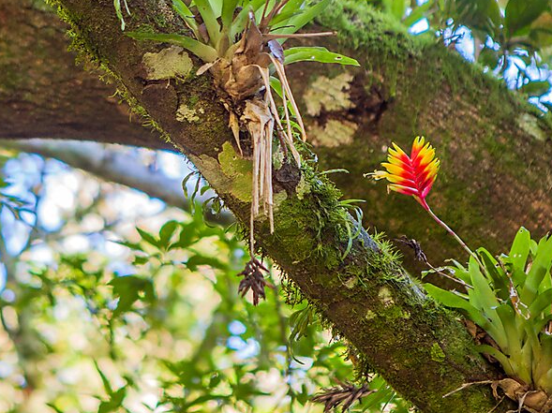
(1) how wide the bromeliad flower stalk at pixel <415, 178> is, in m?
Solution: approx. 0.071 m
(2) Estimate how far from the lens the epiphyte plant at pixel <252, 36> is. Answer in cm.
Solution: approx. 118.8 cm
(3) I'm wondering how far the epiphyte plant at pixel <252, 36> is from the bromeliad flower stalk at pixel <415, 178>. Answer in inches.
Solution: approx. 12.1 in
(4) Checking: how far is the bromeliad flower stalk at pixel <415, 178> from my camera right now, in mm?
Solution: approx. 1321 mm
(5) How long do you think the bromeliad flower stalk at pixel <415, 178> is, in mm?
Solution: approx. 172 mm
